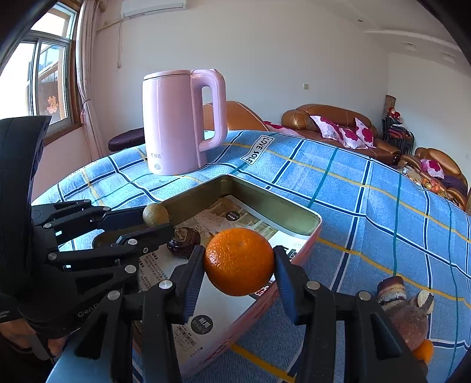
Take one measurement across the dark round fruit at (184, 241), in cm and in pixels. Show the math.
Actual size ≈ 3.6 cm
Endpoints: (175, 256), (193, 228)
Size in the image = √((193 − 175)² + (256 − 228)²) = 33 px
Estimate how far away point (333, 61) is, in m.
1.93
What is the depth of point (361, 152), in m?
1.84
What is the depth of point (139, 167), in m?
0.38
